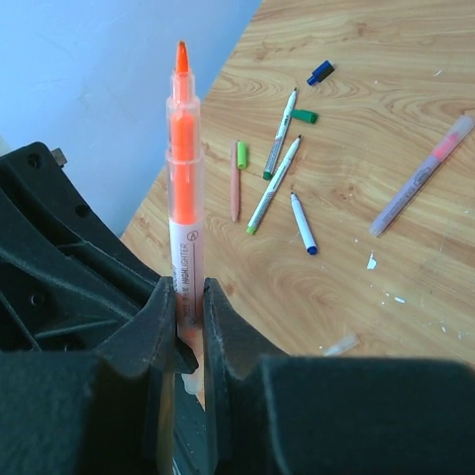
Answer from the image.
State the distance between the gripper fingertips and the orange pen at pixel [184, 153]. Roughly is fine. Write numbers in words.
=> Seven centimetres.
How far across, left or right, is the pink-ended pen at pixel [464, 124] from the jaws? Roughly is fine. Write numbers in words.
=> Right twenty-three centimetres.
Lateral offset, tool tip to the green cap at pixel [306, 116]? Roughly is fine. Write numbers in words.
=> Right fourteen centimetres.
Estimate the camera's range to the pink-ended pen at pixel [464, 124]. Roughly is fine. Write numbers in words.
=> Thirty-one centimetres.
The green cap at pixel [306, 116]: how far in front of the fingers, along the direction the hand points? Roughly is fine. Write numbers in words.
=> Thirty-three centimetres.
